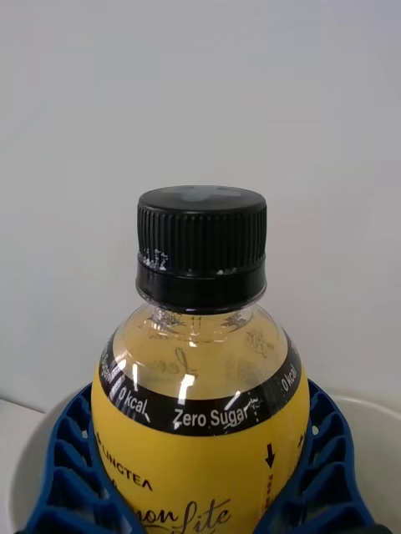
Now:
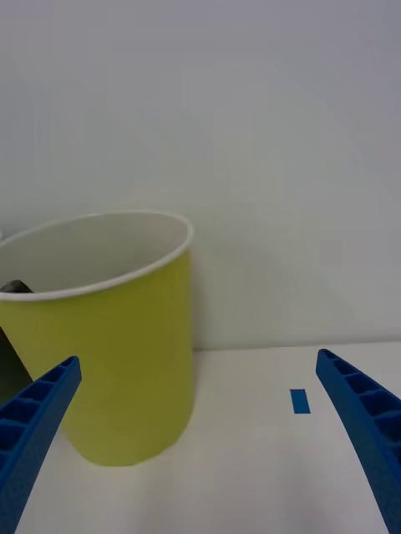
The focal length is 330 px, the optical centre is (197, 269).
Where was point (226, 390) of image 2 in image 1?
out of view
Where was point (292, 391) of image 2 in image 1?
out of view
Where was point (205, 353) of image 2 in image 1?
out of view
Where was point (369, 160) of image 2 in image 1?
out of view
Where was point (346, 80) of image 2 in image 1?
out of view
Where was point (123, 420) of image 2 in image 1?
out of view
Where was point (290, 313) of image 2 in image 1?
out of view
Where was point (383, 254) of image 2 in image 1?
out of view
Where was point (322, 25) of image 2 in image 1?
out of view
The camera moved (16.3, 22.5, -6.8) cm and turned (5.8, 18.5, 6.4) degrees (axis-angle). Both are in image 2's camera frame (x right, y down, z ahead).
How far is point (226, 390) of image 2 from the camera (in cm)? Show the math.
In image 1: out of view, so can't triangulate
Depth ~ 42.3 cm
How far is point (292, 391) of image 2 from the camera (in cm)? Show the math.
In image 1: out of view, so can't triangulate
Depth ~ 41.2 cm
